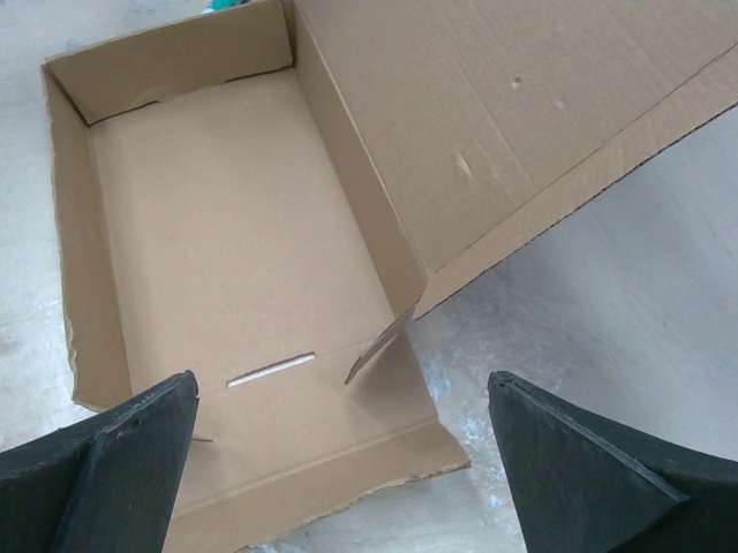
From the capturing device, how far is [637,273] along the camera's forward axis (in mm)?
352

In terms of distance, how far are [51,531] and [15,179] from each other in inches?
15.95

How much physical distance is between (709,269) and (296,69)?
1.152ft

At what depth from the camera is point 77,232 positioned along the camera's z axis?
0.323 metres

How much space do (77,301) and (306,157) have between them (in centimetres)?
19.2

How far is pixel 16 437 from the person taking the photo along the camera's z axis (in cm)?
30.1

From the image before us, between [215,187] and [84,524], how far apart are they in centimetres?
32.7

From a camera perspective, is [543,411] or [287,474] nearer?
[543,411]

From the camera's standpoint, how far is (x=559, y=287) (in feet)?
1.139

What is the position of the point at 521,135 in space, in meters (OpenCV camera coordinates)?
(0.072, -0.067, 0.240)

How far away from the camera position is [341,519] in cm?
28.5

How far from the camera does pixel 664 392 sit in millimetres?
318

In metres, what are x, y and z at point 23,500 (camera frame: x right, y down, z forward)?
(-0.046, 0.030, 0.064)

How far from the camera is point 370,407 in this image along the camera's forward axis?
0.311 m

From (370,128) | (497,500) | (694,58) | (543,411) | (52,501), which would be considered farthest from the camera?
(370,128)

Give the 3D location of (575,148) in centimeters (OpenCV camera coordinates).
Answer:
(8.9, -5.6, 21.9)

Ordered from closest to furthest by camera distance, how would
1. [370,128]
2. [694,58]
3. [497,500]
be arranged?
1. [694,58]
2. [497,500]
3. [370,128]

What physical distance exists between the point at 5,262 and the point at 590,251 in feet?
1.386

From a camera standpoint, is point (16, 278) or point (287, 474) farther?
point (16, 278)

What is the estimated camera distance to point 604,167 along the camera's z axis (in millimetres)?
196

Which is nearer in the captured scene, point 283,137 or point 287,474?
point 287,474

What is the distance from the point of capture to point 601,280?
0.349 meters

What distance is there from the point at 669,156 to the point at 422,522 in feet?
1.076
